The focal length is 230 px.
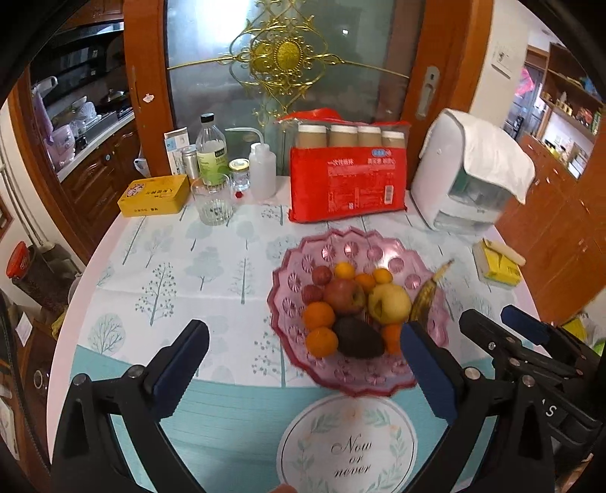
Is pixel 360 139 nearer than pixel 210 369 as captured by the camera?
No

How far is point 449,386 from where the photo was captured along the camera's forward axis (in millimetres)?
60

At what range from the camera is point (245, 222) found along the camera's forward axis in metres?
0.488

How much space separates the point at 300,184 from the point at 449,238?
1.321 ft

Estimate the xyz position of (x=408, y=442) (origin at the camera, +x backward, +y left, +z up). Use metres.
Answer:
(-0.236, -0.160, -0.276)

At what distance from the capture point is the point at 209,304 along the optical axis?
14.21 inches

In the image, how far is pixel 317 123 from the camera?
394 millimetres

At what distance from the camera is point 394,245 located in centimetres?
39.3

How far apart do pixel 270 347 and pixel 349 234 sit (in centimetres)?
22.8

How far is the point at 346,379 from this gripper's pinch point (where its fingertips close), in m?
0.181

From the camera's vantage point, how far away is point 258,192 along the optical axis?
1.732 feet

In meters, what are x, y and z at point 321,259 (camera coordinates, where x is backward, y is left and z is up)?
(-0.389, -0.033, -0.005)

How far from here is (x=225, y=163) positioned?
50.2cm

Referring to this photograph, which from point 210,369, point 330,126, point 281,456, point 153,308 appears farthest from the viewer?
point 330,126

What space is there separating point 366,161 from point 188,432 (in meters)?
0.566

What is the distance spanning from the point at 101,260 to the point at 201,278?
0.279 metres

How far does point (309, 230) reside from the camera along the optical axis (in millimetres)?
486

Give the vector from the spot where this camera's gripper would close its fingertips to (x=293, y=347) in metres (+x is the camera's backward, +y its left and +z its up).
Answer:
(-0.137, 0.010, -0.075)

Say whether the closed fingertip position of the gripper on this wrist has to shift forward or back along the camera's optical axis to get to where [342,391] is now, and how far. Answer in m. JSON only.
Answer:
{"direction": "forward", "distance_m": 0.104}

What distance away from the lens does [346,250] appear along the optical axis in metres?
0.403

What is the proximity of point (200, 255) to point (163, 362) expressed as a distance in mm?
381

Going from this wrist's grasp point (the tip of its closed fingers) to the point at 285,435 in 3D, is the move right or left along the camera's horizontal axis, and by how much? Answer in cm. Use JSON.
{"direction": "left", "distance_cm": 2.2}

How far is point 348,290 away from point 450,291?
25.8 cm

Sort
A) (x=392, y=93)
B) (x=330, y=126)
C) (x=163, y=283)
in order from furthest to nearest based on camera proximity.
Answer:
(x=392, y=93), (x=330, y=126), (x=163, y=283)

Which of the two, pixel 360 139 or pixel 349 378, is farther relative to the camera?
pixel 360 139

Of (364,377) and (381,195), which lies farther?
(381,195)

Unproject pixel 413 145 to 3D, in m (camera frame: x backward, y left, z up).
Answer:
(-0.528, -0.304, 0.304)
